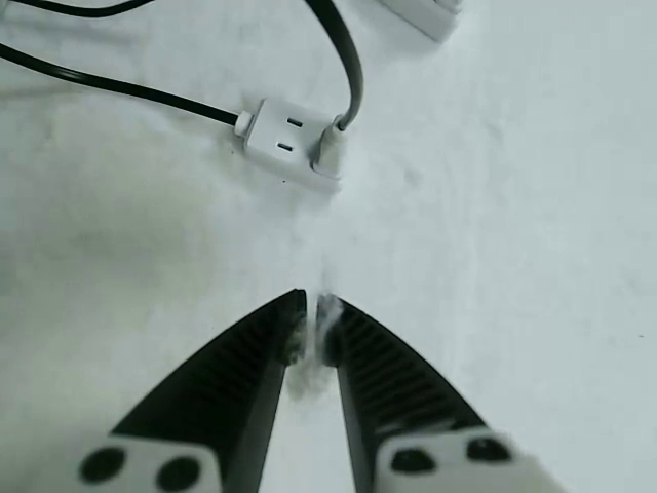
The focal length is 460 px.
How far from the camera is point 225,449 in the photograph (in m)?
0.080

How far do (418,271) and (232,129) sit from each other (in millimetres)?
113

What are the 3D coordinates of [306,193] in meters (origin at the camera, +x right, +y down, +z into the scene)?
(-0.016, -0.026, 0.224)

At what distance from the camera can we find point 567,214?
0.236m

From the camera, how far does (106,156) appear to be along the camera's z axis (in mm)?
216

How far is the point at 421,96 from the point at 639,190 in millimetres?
123

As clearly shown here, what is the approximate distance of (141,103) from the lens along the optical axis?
0.219m

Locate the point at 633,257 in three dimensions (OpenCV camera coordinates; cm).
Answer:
(15.1, 0.5, 23.8)

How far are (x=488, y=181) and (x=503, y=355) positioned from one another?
87mm

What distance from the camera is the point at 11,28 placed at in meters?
0.215

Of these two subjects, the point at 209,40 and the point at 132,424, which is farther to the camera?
the point at 209,40

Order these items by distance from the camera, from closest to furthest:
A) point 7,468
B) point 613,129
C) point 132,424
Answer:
point 132,424
point 7,468
point 613,129

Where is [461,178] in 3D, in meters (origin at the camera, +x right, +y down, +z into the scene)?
(0.061, -0.034, 0.232)

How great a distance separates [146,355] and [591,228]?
226 millimetres

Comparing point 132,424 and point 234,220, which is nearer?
point 132,424

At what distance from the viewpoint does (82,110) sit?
0.216 m

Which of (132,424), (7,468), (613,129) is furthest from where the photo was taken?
(613,129)

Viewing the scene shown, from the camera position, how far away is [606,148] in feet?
0.787

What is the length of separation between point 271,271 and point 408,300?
0.222ft

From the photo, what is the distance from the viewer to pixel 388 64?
9.12 inches

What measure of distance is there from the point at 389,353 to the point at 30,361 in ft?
0.591

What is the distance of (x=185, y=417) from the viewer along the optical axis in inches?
3.40

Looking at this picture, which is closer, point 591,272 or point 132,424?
point 132,424
